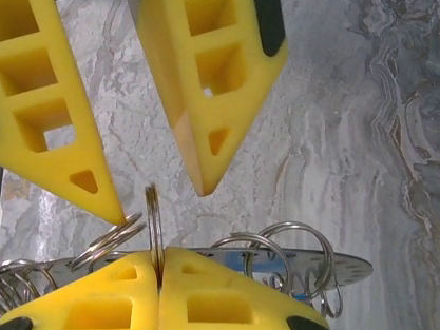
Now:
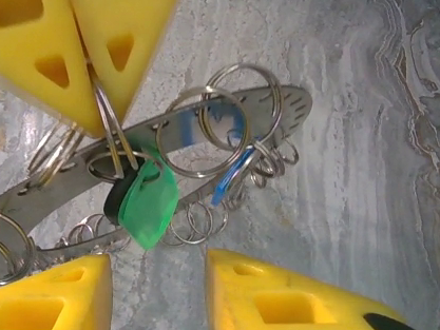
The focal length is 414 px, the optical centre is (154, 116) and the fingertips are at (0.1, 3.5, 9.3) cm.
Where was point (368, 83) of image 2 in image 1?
[365, 149]
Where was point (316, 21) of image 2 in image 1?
[316, 89]
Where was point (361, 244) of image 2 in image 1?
[355, 306]
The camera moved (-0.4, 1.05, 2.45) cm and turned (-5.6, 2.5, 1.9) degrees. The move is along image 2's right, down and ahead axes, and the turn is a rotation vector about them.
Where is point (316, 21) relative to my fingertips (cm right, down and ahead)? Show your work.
In image 1: (316, 89)
Lens distortion: small
With the camera's turn undone = (316, 89) rotated by (5.6, -2.5, -1.9) degrees = (296, 44)
Shift in y = 44 - 21 = 23 px
Pixels from centre = 44 - 116 = -72 px
Depth = (focal length × move down - pixels from centre × move ahead) / shift = (414 × 1.05 - (-72) × 2.45) / 23 = (434.7 - (-176.4)) / 23 = 611.1 / 23 = 26.6 cm
Right of the camera = (x - centre x) × depth / focal length = (316 - 154) × 26.6 / 414 = 10.4 cm
Down from the camera = (y - centre y) × depth / focal length = (21 - 116) × 26.6 / 414 = -6.1 cm
Offset = (right, down, depth) - fingertips = (10.4, -6.1, 26.6) - (0.1, 3.5, 9.3) = (10.3, -9.6, 17.3) cm
Between the fingers? no
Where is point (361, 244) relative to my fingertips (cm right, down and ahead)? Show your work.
In image 1: (355, 306)
Lens distortion: small
With the camera's turn undone = (355, 306) rotated by (5.6, -2.5, -1.9) degrees = (331, 250)
Shift in x = 331 - 361 = -30 px
Pixels from centre = 331 - 154 = 177 px
Depth = (focal length × move right - pixels from centre × move ahead) / shift = (414 × (-0.4) - 177 × 2.45) / (-30) = (-165.6 - 433.65) / (-30) = -599.25 / (-30) = 20.0 cm
Right of the camera = (x - centre x) × depth / focal length = (361 - 154) × 20.0 / 414 = 10.0 cm
Down from the camera = (y - centre y) × depth / focal length = (244 - 116) × 20.0 / 414 = 6.2 cm
Offset = (right, down, depth) - fingertips = (10.0, 6.2, 20.0) - (0.1, 3.5, 9.3) = (9.9, 2.7, 10.7) cm
Between the fingers? no
